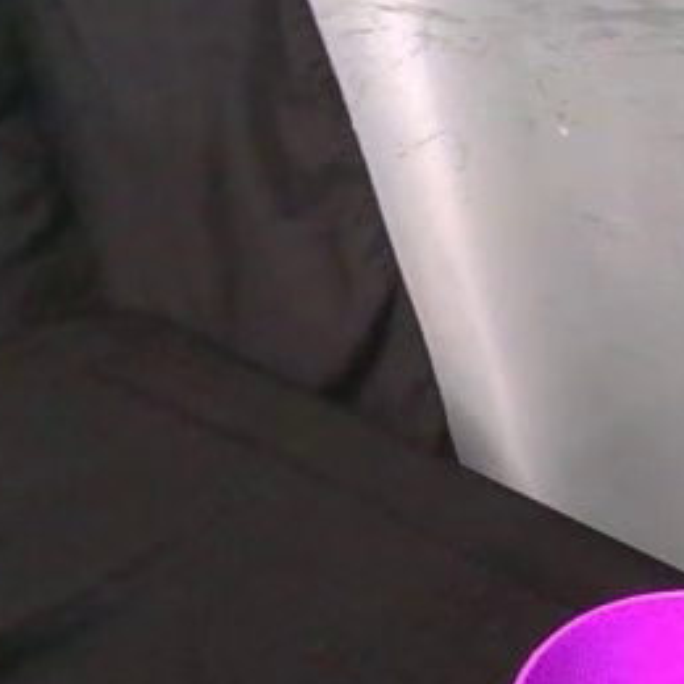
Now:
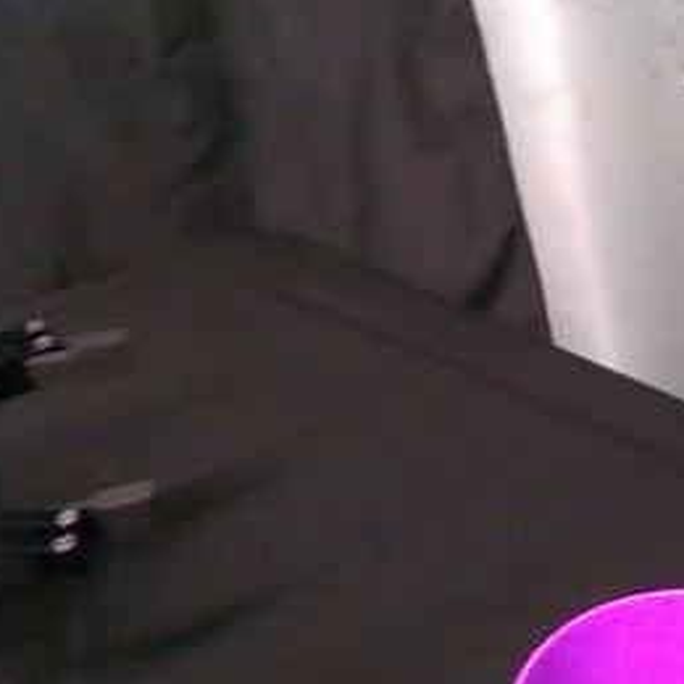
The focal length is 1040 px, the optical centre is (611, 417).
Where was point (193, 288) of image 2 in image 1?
[28, 382]
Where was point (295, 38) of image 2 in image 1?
[135, 100]
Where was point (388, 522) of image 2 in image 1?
[215, 676]
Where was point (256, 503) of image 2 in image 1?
[70, 658]
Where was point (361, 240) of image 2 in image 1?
[225, 310]
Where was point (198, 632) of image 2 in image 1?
out of view
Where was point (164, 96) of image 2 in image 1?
out of view
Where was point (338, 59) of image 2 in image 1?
[184, 120]
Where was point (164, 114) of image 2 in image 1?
out of view
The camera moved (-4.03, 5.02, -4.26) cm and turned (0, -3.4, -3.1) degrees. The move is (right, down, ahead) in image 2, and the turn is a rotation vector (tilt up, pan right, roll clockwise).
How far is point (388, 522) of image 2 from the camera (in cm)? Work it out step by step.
In image 1: (215, 676)
Lens distortion: small
With the camera's turn undone = (215, 676) rotated by (0, 3.4, 3.1) degrees = (271, 651)
Disparity in y = 651 - 522 = 129 px
Pixels from centre = 651 - 417 = 234 px
Depth = (focal length × move down - pixels from centre × move ahead) / disparity = (1040 × 5.02 - 234 × (-4.26)) / 129 = (5220.8 - (-996.84)) / 129 = 6217.64 / 129 = 48.2 cm
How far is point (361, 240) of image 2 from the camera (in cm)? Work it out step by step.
In image 1: (225, 310)
Lens distortion: small
With the camera's turn undone = (225, 310) rotated by (0, 3.4, 3.1) degrees = (300, 293)
Disparity in x = 300 - 361 = -61 px
Pixels from centre = 300 - 611 = -311 px
Depth = (focal length × move right - pixels from centre × move ahead) / disparity = (1040 × (-4.03) - (-311) × (-4.26)) / (-61) = (-4191.2 - 1324.86) / (-61) = -5516.06 / (-61) = 90.4 cm
